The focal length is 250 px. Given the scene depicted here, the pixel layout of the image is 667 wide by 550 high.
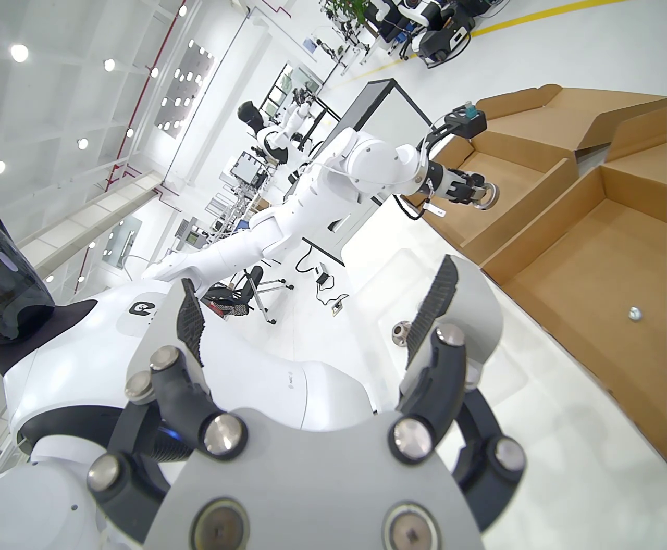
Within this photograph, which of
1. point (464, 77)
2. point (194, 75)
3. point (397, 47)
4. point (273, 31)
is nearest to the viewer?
point (464, 77)

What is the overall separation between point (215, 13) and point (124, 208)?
4347 mm

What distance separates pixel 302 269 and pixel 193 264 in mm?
2745

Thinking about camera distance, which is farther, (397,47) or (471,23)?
(397,47)

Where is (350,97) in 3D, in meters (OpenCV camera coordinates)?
(0.513, -2.844, 4.074)

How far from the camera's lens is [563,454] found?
0.846 feet

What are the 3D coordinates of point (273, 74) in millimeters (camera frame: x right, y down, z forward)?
(-956, -3970, 4995)

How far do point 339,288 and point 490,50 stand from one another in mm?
2525

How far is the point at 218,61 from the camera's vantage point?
4941 millimetres

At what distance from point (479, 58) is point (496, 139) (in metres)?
2.520

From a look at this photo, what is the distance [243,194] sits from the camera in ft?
14.848

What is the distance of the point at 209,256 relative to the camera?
53.5 centimetres

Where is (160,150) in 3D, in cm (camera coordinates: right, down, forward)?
(-371.2, -272.6, 574.8)

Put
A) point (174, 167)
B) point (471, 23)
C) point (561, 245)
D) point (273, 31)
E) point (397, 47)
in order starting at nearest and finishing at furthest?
1. point (561, 245)
2. point (471, 23)
3. point (397, 47)
4. point (273, 31)
5. point (174, 167)

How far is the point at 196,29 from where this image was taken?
4700 millimetres

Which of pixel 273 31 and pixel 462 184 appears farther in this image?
pixel 273 31

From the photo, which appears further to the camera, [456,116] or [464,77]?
[464,77]

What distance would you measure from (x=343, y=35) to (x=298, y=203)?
209.90 inches

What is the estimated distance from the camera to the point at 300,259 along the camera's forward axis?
136.11 inches

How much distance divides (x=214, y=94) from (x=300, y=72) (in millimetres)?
1875

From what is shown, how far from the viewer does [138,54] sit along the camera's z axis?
4570mm

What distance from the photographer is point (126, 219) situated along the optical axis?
5.668 meters

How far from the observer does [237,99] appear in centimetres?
520.4
